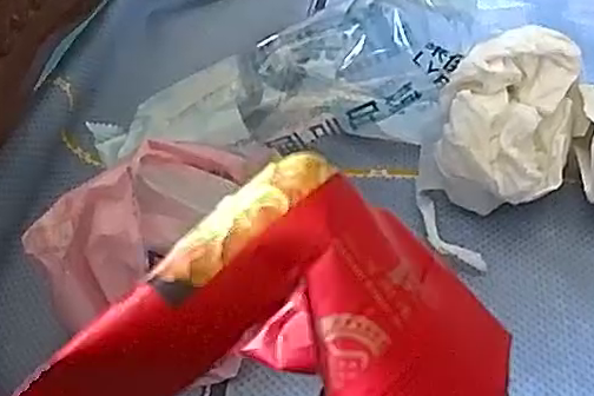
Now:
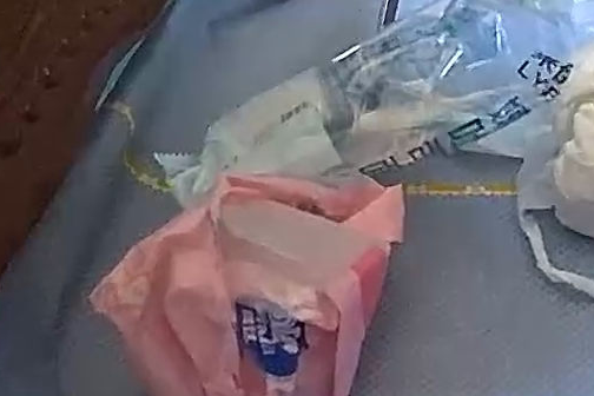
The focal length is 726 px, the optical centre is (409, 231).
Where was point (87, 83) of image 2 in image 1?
[33, 57]
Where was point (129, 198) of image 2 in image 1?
[63, 163]
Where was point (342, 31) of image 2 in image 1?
[268, 26]
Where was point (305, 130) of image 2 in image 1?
[221, 106]
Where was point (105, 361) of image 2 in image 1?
[32, 310]
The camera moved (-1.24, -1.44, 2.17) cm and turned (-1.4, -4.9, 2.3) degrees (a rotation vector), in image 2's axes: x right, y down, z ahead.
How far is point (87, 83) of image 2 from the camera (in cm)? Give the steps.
Same point in image 1: (33, 57)
Lens distortion: too large to triangulate
Estimated depth ≈ 19.7 cm
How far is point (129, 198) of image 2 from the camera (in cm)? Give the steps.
Same point in image 1: (63, 163)
Lens distortion: too large to triangulate
Estimated depth ≈ 24.3 cm
